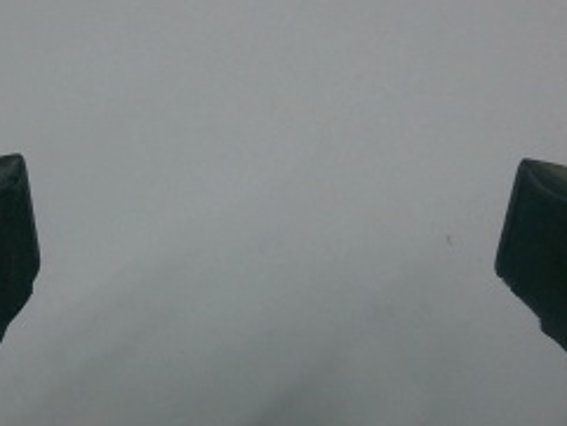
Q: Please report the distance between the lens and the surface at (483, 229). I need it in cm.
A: 16.7 cm
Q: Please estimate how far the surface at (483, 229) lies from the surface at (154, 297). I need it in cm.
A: 10.5 cm
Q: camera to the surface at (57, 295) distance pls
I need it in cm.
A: 15.9 cm
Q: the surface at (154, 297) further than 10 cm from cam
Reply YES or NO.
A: YES
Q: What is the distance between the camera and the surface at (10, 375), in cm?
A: 14.3 cm
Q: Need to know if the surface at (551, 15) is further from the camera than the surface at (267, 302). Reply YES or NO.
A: YES
